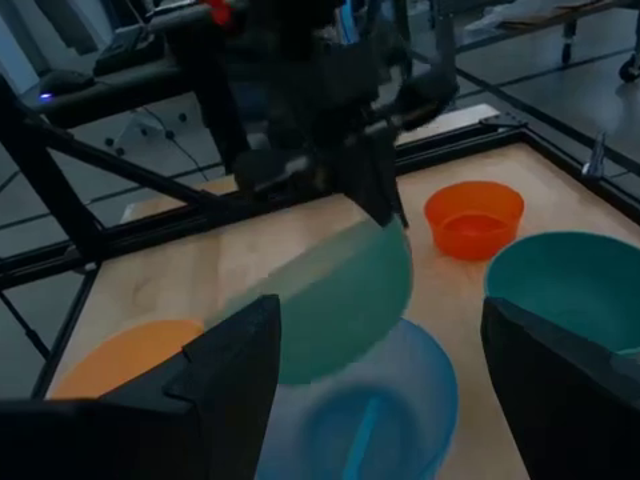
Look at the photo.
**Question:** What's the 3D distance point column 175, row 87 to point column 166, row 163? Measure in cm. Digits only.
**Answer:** 231.2

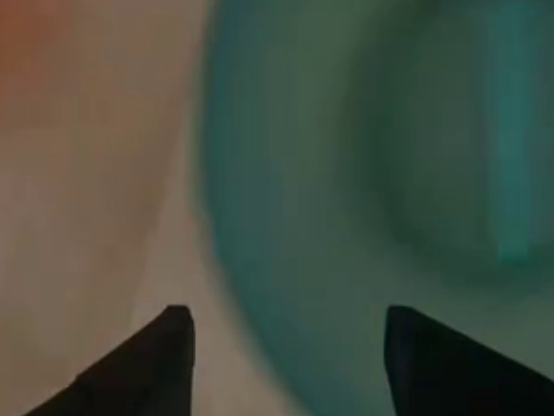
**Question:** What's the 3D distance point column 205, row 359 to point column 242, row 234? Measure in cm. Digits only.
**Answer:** 4.3

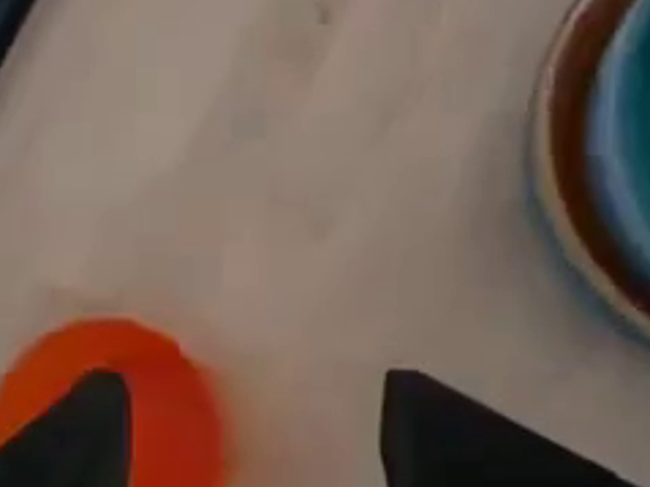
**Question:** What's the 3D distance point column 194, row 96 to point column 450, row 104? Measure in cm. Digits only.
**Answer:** 12.7

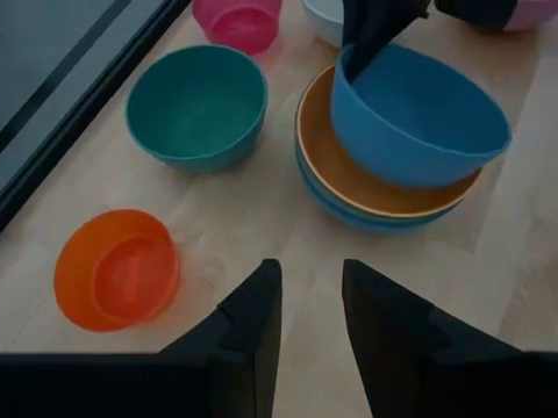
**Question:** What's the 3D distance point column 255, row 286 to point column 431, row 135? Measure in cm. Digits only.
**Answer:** 32.5

